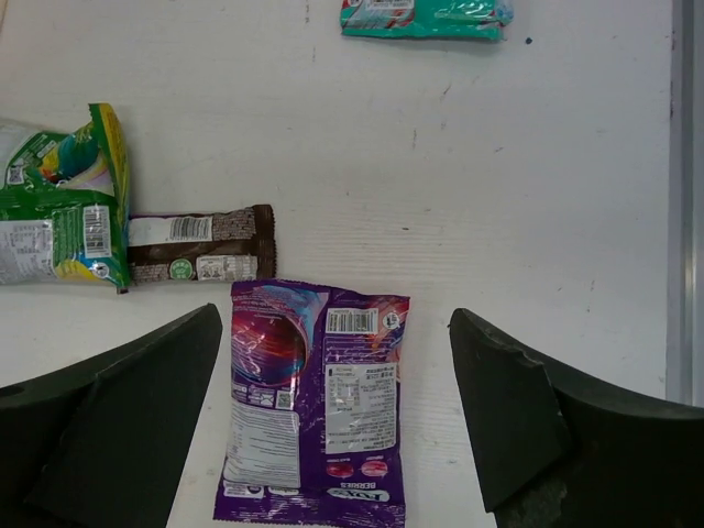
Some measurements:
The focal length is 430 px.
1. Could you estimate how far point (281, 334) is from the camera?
I'd estimate 11.7 inches.
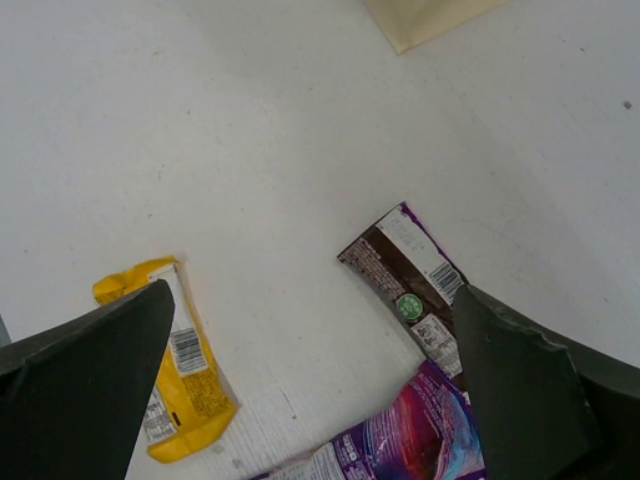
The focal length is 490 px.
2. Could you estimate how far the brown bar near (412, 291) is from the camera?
I'd estimate 12.5 inches.
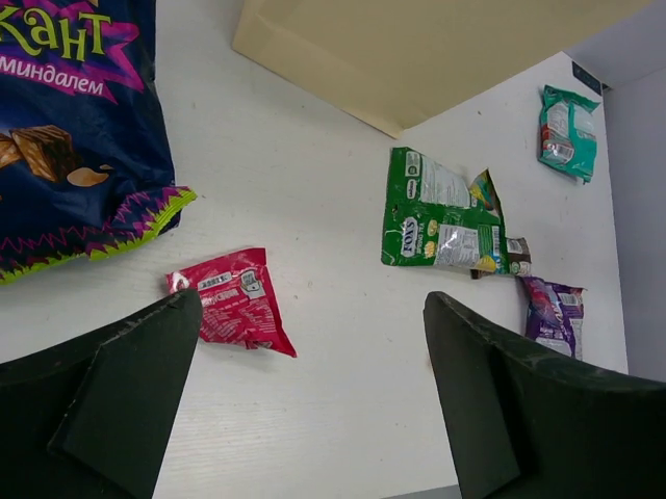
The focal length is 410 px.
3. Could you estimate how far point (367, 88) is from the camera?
I'd estimate 15.6 inches.
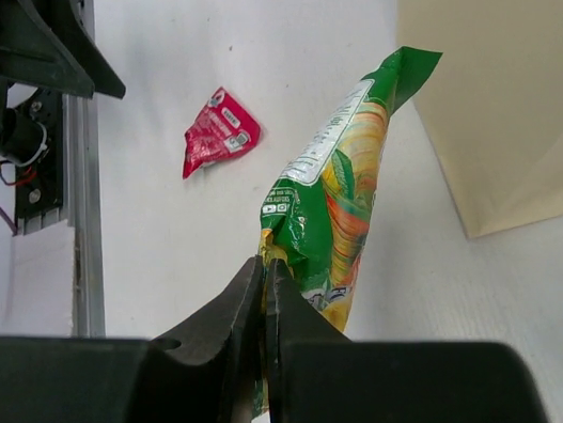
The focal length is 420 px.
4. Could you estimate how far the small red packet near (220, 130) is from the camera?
I'd estimate 18.8 inches.
